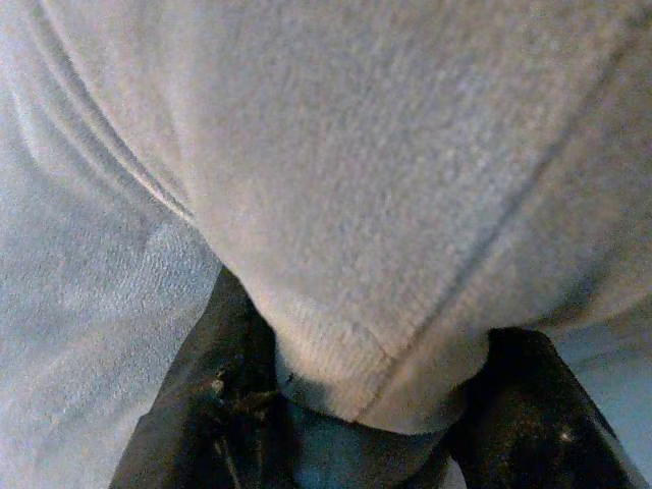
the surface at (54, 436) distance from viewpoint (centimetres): 10.5
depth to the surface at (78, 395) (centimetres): 10.4
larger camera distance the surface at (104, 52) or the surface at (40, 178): surface at (40, 178)
